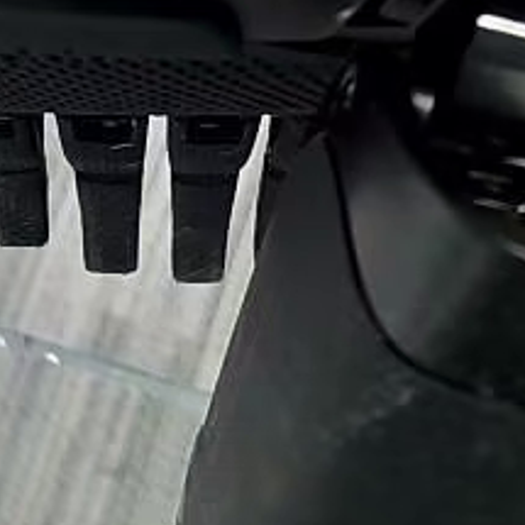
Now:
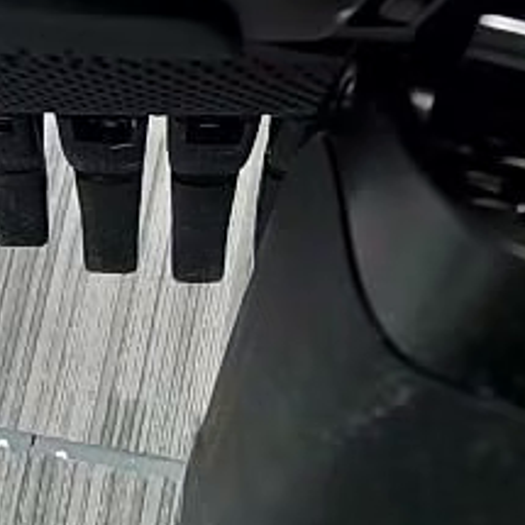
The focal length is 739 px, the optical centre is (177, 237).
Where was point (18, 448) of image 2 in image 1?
[13, 346]
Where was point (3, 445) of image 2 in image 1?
[0, 342]
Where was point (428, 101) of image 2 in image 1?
on the gripper
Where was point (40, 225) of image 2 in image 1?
on the gripper
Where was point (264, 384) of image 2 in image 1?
on the gripper
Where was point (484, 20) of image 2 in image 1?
on the gripper
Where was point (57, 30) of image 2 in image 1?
on the gripper
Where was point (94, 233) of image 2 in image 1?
on the gripper
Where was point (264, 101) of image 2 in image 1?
on the gripper
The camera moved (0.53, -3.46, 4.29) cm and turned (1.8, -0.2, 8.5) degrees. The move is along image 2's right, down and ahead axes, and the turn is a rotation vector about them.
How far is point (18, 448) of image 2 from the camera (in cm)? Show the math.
Match in image 1: (13, 346)
Lens distortion: small
Corrected for the turn = (13, 346) rotated by (-1.8, 0.2, -8.5) degrees = (34, 393)
Shift in y = 393 − 448 = -55 px
Pixels from centre = 393 − 237 = 156 px
Depth = (focal length × move down − pixels from centre × move ahead) ÷ shift = (739 × (-3.46) − 156 × 4.29) ÷ (-55) = (-2556.94 − 669.24) ÷ (-55) = -3226.18 ÷ (-55) = 58.7 cm
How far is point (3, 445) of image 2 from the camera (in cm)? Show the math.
Match in image 1: (0, 342)
Lens distortion: small
Corrected for the turn = (0, 342) rotated by (-1.8, 0.2, -8.5) degrees = (21, 391)
Shift in y = 391 − 445 = -54 px
Pixels from centre = 391 − 237 = 154 px
Depth = (focal length × move down − pixels from centre × move ahead) ÷ shift = (739 × (-3.46) − 154 × 4.29) ÷ (-54) = (-2556.94 − 660.66) ÷ (-54) = -3217.6 ÷ (-54) = 59.6 cm
